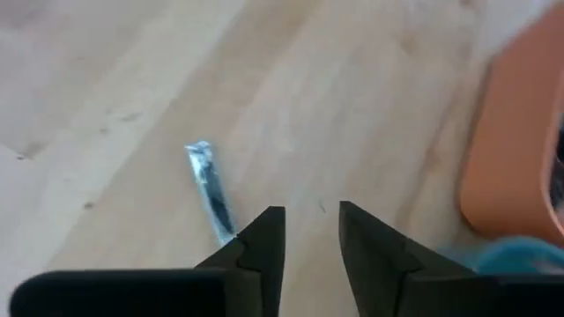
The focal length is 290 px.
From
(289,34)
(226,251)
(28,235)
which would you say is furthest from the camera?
(289,34)

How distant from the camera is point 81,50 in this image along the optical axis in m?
0.195

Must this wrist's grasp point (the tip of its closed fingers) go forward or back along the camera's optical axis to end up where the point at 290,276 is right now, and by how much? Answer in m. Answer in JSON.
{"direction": "forward", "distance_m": 0.082}

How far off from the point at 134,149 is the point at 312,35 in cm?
16.0

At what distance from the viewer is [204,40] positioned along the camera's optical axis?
0.214m

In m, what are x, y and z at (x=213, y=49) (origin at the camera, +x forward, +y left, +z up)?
(0.214, 0.053, 0.084)

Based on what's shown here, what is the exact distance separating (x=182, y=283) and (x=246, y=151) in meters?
0.169

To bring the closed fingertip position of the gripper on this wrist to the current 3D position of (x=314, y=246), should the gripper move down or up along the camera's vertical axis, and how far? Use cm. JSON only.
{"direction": "down", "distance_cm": 4.0}

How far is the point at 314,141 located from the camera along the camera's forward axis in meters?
0.214

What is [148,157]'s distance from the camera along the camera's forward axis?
0.623ft

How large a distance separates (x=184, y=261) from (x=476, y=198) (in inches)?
7.93

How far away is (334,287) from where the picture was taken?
19.5cm

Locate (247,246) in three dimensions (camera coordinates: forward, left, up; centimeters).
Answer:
(7.0, 0.9, -2.1)

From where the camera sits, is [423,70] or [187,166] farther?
[423,70]

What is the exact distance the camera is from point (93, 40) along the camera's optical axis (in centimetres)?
19.8

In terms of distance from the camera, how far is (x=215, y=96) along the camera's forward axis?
0.678 ft

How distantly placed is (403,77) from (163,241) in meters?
0.223

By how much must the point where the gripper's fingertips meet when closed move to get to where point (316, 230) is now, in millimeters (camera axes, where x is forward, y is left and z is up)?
(91, -13, -29)

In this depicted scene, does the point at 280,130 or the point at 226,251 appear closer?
the point at 226,251

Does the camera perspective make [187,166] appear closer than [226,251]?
No

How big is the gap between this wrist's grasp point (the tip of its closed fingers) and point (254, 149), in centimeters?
10.4

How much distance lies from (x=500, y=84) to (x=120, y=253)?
0.296m

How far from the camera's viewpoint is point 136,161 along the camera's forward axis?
7.39 inches

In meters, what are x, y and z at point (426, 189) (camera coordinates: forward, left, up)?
(0.223, -0.112, -0.022)

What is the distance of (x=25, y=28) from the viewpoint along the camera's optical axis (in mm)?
191

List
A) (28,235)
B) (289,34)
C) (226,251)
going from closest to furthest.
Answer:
(226,251), (28,235), (289,34)

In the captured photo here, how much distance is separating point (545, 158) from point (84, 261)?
0.880 feet
